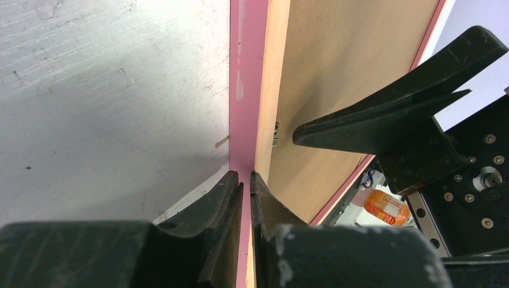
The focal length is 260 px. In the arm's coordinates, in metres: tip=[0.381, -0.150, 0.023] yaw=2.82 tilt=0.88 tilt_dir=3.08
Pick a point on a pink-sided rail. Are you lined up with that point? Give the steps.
Pink-sided rail: at (433, 27)
Going straight down, the gripper lands at: (227, 166)
Error right in the picture ≈ 0.432 m
Error up in the picture ≈ -0.002 m
Picture right, in the arm's axes = (cos(yaw), sin(yaw)) = (cos(2.82), sin(2.82)) = (-0.949, 0.316)
Picture up, in the arm's axes = (-sin(yaw), cos(yaw)) = (-0.316, -0.949)
Move = error right * picture right + error up * picture up = 0.432 * (-0.949, 0.316) + (-0.002) * (-0.316, -0.949) = (-0.409, 0.138) m
New position = tip + move = (0.381, -0.150) + (-0.409, 0.138) = (-0.028, -0.012) m
Length of the move = sqrt((-0.409)^2 + 0.138^2) = 0.432 m
Lined up (within 0.02 m)? 0.432 >= 0.02, so no
